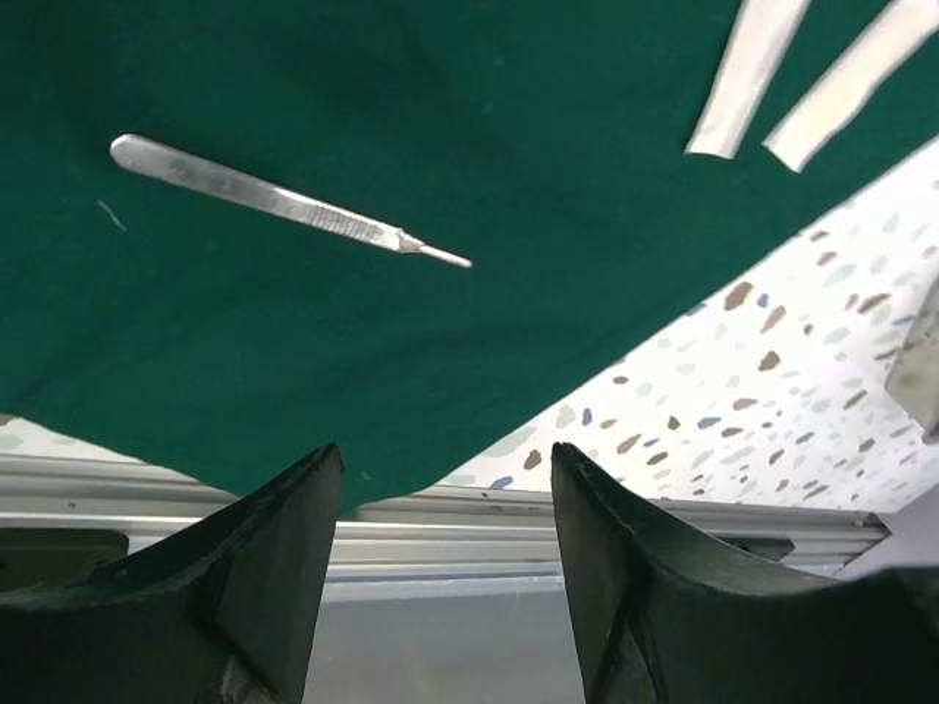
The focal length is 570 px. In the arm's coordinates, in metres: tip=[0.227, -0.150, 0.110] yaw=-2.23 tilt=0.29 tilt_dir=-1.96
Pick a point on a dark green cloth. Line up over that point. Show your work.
Dark green cloth: pixel (207, 338)
Spot straight below the gripper: (383, 251)
Error right in the image: about -0.070 m
Error up in the image: about -0.026 m
Image right, in the arm's axes = (cos(yaw), sin(yaw)) = (cos(-2.23), sin(-2.23)) = (-0.612, -0.790)
Image up, in the arm's axes = (-sin(yaw), cos(yaw)) = (0.790, -0.612)
Move = error right * image right + error up * image up = -0.070 * (-0.612, -0.790) + (-0.026) * (0.790, -0.612) = (0.022, 0.071) m
Target = tip + move = (0.227, -0.150) + (0.022, 0.071) = (0.249, -0.079) m
Distance to move = sqrt(0.022^2 + 0.071^2) = 0.074 m
Lined up already (within 0.02 m)? 0.074 >= 0.02, so no
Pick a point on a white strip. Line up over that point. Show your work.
White strip: pixel (907, 22)
Spot straight below the gripper: (383, 251)
Error right in the image: about 0.202 m
Error up in the image: about 0.066 m
Image right, in the arm's axes = (cos(yaw), sin(yaw)) = (cos(-2.23), sin(-2.23)) = (-0.612, -0.790)
Image up, in the arm's axes = (-sin(yaw), cos(yaw)) = (0.790, -0.612)
Move = error right * image right + error up * image up = 0.202 * (-0.612, -0.790) + 0.066 * (0.790, -0.612) = (-0.071, -0.200) m
Target = tip + move = (0.227, -0.150) + (-0.071, -0.200) = (0.156, -0.350) m
Distance to move = sqrt((-0.071)^2 + (-0.200)^2) = 0.212 m
Lined up already (within 0.02 m)? 0.212 >= 0.02, so no
